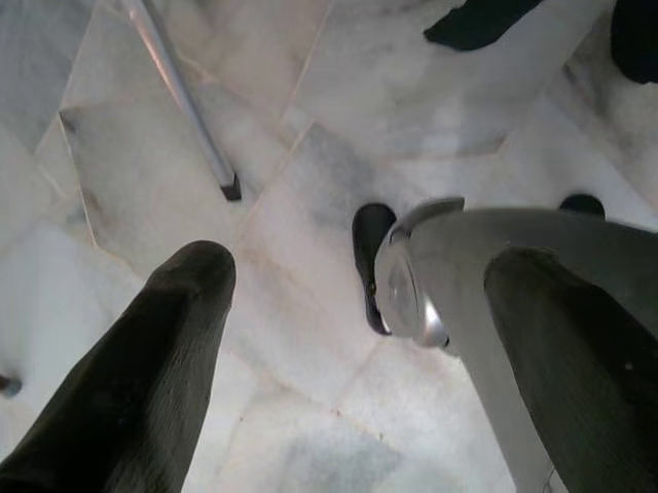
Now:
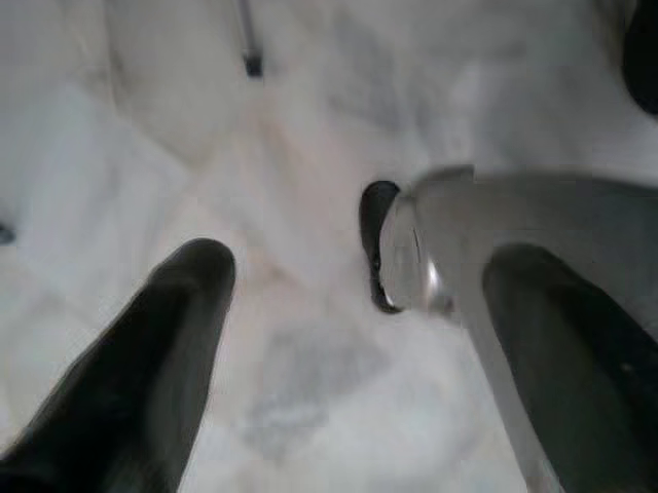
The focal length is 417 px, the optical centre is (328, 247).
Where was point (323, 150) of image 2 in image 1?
[312, 267]
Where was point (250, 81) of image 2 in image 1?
[230, 206]
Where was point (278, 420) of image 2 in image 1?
out of view
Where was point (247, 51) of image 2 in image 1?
[222, 178]
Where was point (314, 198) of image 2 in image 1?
[309, 315]
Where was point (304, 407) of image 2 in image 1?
out of view
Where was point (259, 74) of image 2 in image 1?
[238, 197]
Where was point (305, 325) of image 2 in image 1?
[316, 433]
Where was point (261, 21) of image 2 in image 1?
[233, 143]
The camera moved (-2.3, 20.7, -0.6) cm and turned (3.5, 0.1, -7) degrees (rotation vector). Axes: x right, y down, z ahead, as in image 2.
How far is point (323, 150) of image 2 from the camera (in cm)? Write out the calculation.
In image 1: (312, 267)
Lens distortion: small
Corrected for the turn = (312, 267) rotated by (-3.5, -0.1, 7) degrees = (307, 290)
Shift in y = 290 - 150 = 140 px
Pixels from centre = 290 - 247 = 43 px
Depth = (focal length × move down - pixels from centre × move ahead) / shift = (417 × 20.7 - 43 × (-0.6)) / 140 = (8631.9 - (-25.8)) / 140 = 8657.7 / 140 = 61.8 cm
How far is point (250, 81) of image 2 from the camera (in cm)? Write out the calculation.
In image 1: (230, 206)
Lens distortion: small
Corrected for the turn = (230, 206) rotated by (-3.5, -0.1, 7) degrees = (234, 220)
Shift in y = 220 - 81 = 139 px
Pixels from centre = 220 - 247 = -27 px
Depth = (focal length × move down - pixels from centre × move ahead) / shift = (417 × 20.7 - (-27) × (-0.6)) / 139 = (8631.9 - 16.2) / 139 = 8615.7 / 139 = 62.0 cm
